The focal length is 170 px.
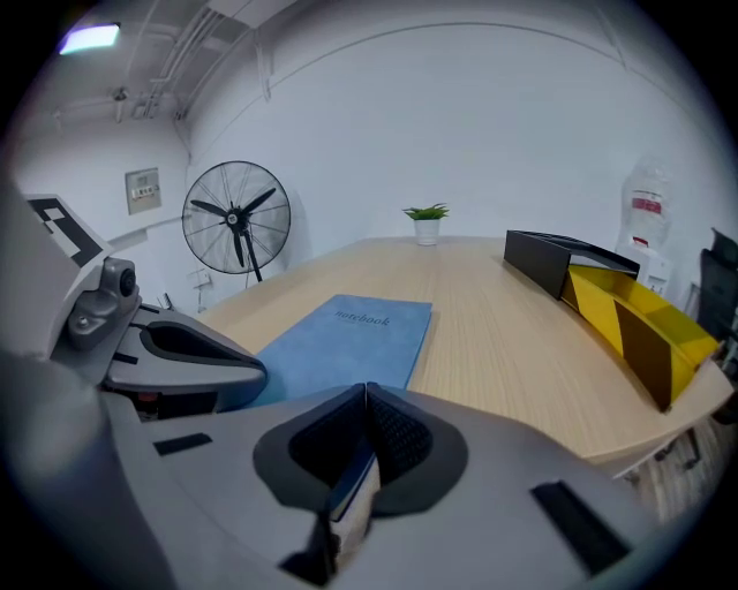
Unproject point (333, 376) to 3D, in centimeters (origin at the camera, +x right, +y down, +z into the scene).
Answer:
(-2.8, 6.4, 13.5)

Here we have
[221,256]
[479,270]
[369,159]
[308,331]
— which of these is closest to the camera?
[308,331]

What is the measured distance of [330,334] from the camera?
17.2cm

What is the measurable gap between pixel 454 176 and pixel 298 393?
103.6 centimetres

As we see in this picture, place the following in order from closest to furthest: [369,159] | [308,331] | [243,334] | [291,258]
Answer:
[308,331] → [243,334] → [369,159] → [291,258]

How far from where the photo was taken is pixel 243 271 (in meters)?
1.087

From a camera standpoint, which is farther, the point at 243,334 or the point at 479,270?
the point at 479,270

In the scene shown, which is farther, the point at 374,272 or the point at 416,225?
the point at 416,225

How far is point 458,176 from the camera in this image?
71.4 cm

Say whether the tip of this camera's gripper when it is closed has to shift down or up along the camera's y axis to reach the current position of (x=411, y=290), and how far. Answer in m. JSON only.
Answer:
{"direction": "up", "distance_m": 0.066}

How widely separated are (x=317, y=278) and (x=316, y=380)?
0.302 m

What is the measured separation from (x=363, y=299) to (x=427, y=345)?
103 mm

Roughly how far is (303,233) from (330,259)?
0.792m

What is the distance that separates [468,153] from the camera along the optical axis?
639mm

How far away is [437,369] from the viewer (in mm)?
132

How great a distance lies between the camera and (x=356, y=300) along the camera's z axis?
22.9 cm

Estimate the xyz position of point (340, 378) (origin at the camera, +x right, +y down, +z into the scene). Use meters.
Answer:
(-0.022, 0.064, 0.132)

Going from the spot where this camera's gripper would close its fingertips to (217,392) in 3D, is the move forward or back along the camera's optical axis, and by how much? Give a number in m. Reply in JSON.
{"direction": "back", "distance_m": 0.031}

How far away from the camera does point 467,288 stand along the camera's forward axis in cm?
26.2

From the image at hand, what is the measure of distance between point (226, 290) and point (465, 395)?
110.50 inches

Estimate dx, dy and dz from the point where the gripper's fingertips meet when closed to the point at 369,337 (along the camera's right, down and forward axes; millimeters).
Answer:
(8, -17, 55)

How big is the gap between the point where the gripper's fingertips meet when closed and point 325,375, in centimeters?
4.2

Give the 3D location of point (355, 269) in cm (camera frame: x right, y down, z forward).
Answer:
(-3.1, -7.5, 43.2)

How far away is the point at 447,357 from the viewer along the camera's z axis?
14.1 centimetres

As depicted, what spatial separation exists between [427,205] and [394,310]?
870mm

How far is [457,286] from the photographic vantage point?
0.273 meters

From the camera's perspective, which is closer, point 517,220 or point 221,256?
point 517,220
